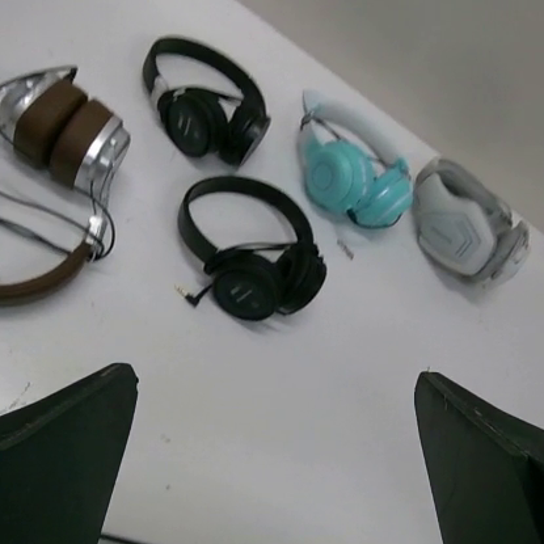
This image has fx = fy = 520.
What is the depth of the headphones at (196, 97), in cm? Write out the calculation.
Physical span ~ 14.9 cm
Opposite edges: (146, 57), (256, 146)
Span in the image = sqrt((256 - 146)**2 + (146 - 57)**2) = 141 px
Depth = focal length * physical span / span in the image = 520 * 14.9 / 141 = 55.0 cm
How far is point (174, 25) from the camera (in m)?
0.627
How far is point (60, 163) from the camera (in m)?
0.426
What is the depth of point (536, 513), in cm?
7.4
